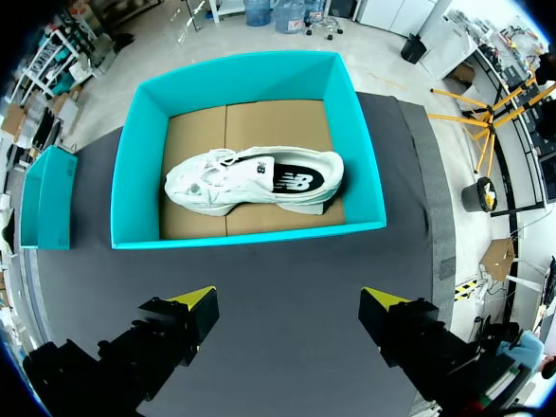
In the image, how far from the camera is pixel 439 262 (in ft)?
1.09

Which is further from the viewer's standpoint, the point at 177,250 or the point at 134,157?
the point at 177,250

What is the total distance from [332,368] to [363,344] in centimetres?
8.1

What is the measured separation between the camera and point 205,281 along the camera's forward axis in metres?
0.33

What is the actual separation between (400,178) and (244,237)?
34.4 centimetres

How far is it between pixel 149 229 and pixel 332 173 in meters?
0.32

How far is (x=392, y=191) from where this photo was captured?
0.36 meters

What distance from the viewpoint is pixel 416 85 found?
51.57 inches

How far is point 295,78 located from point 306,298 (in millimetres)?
407

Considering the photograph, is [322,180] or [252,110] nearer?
[322,180]

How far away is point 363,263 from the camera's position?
33.6 cm

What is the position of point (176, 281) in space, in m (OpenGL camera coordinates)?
(-0.199, -0.139, -0.333)

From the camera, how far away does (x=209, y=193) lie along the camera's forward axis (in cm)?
27.8

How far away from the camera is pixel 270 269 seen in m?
0.34

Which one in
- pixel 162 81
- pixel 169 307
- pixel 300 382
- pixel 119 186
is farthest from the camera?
pixel 300 382

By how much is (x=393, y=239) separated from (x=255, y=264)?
0.887ft

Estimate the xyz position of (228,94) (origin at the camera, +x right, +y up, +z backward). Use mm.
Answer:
(-102, 232, -349)

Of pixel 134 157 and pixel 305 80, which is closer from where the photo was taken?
pixel 134 157

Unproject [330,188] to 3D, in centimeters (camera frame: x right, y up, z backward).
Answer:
(6.7, 2.7, -24.9)

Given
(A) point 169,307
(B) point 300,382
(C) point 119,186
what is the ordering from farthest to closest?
1. (B) point 300,382
2. (C) point 119,186
3. (A) point 169,307

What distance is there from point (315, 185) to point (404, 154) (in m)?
0.25

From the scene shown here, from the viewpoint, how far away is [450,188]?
1131mm

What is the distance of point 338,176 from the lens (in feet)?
0.79
